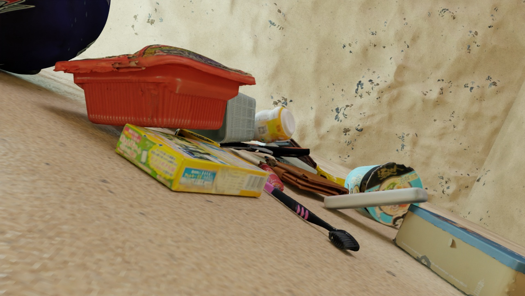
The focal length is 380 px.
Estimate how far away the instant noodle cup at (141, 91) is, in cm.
43.4
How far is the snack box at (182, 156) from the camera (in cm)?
38.1
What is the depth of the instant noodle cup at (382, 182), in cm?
69.8
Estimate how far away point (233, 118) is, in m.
0.59
